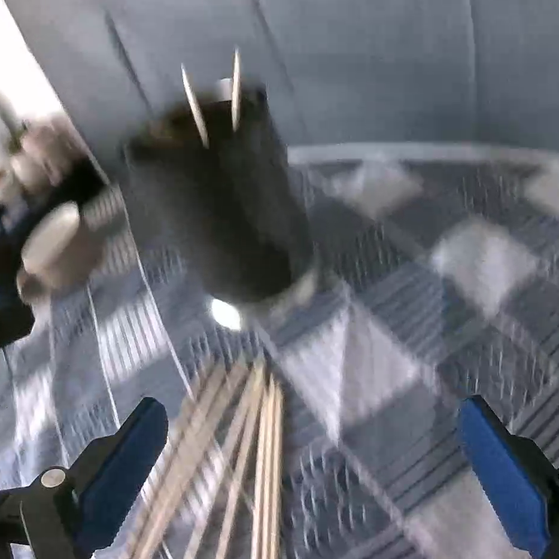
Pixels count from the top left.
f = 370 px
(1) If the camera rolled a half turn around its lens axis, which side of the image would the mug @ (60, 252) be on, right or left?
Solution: right
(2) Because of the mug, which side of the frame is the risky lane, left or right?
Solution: left
